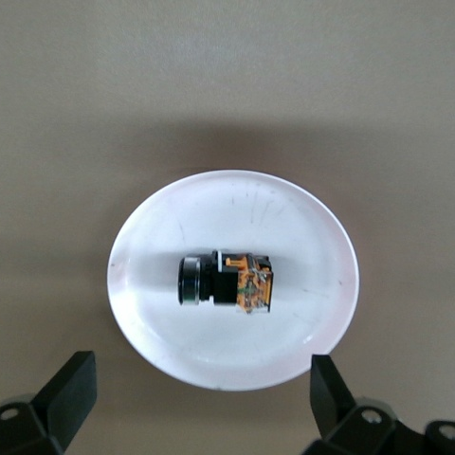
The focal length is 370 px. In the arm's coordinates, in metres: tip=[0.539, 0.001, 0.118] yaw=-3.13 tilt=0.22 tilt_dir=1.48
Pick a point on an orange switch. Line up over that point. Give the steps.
Orange switch: pixel (223, 281)
Spot straight below the gripper: (216, 268)
Offset right in the picture ≈ 0.005 m
Offset up in the picture ≈ -0.008 m
Picture right, in the arm's axes = (cos(yaw), sin(yaw)) = (cos(-3.13), sin(-3.13)) = (-1.000, -0.012)
Picture up, in the arm's axes = (-sin(yaw), cos(yaw)) = (0.012, -1.000)
Move = offset right · picture right + offset up · picture up = 0.005 · (-1.000, -0.012) + (-0.008) · (0.012, -1.000) = (-0.005, 0.008) m
New position = tip + move = (0.539, 0.001) + (-0.005, 0.008) = (0.534, 0.009) m
Distance to move = √((-0.005)² + 0.008²) = 0.009 m
Lined up before moving (within 0.02 m)? 0.009 < 0.02, so yes
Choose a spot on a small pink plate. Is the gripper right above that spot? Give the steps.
Small pink plate: pixel (294, 227)
Spot straight below the gripper: (216, 268)
Offset right in the picture ≈ 0.057 m
Offset up in the picture ≈ 0.020 m
Picture right, in the arm's axes = (cos(yaw), sin(yaw)) = (cos(-3.13), sin(-3.13)) = (-1.000, -0.012)
Picture up, in the arm's axes = (-sin(yaw), cos(yaw)) = (0.012, -1.000)
Move = offset right · picture right + offset up · picture up = 0.057 · (-1.000, -0.012) + 0.020 · (0.012, -1.000) = (-0.057, -0.021) m
New position = tip + move = (0.539, 0.001) + (-0.057, -0.021) = (0.482, -0.020) m
Distance to move = √((-0.057)² + (-0.021)²) = 0.061 m
Lined up (within 0.02 m)? 0.061 ≥ 0.02, so no
